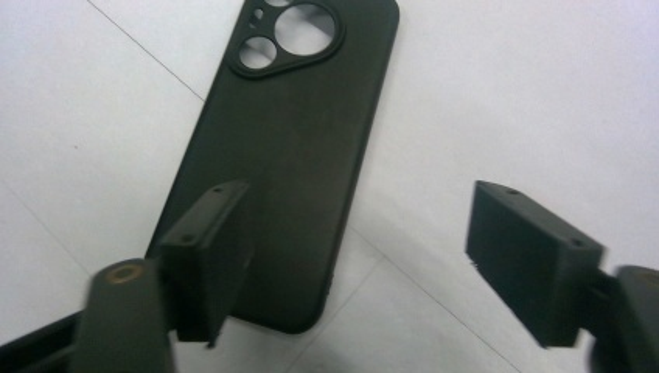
Could you estimate how far the surface at (72, 198) is from the camera, in inches? -> 6.2 in
depth from camera for the black phone case located at (291, 146)
Answer in inches. -> 5.9 in
Where along the depth axis is the surface at (278, 97), counting from the camera, in inches? -> 6.1 in
